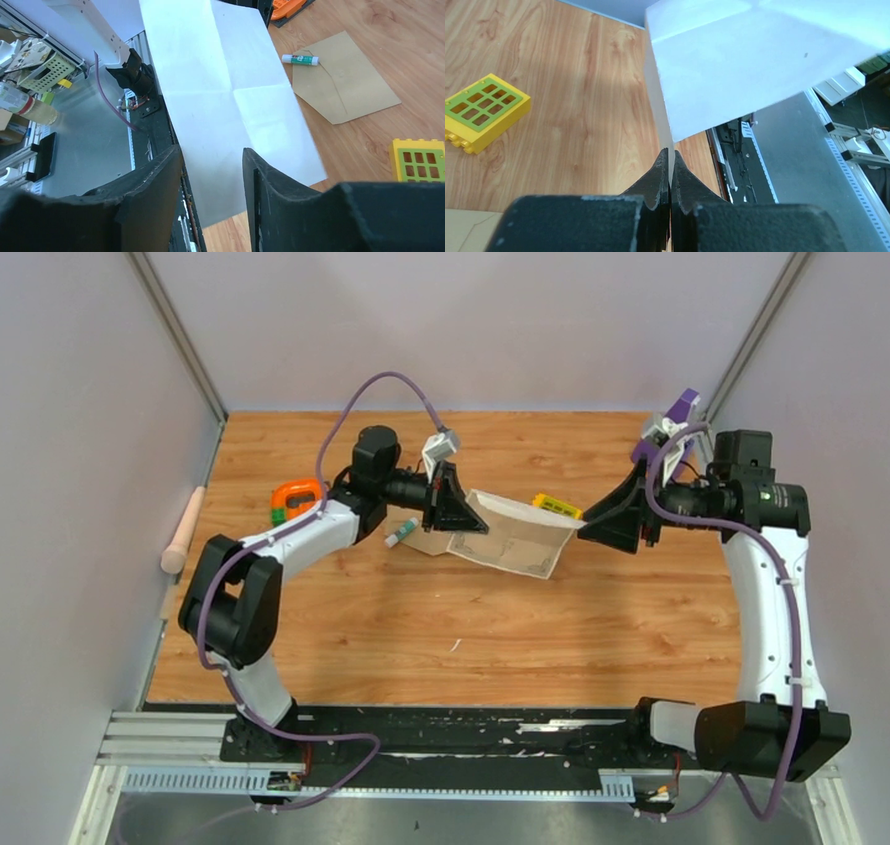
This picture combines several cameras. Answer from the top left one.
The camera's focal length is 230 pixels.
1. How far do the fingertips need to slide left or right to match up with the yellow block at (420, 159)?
right 31.3 cm
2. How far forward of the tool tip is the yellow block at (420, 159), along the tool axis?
9.7 cm
